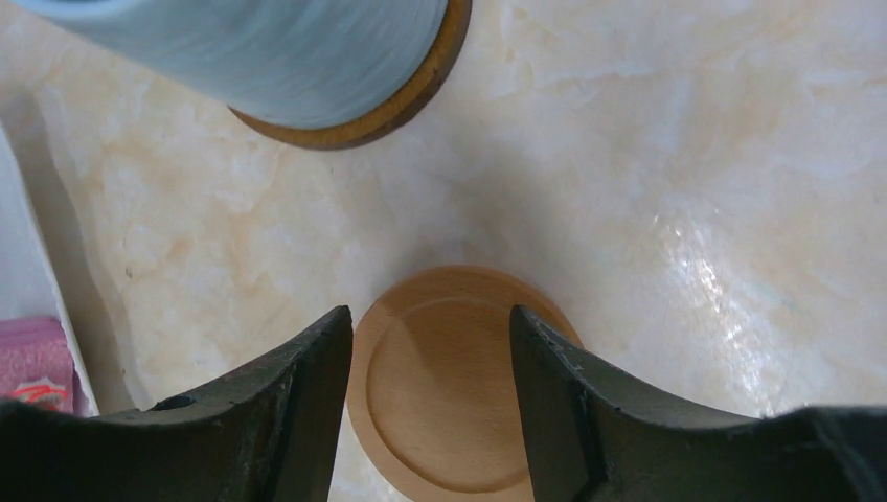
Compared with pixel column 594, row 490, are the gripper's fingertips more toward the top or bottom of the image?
top

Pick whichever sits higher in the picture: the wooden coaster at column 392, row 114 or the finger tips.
the wooden coaster at column 392, row 114

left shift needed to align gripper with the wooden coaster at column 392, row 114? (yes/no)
yes

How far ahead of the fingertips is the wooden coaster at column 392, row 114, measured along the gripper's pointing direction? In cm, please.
about 5.9 cm

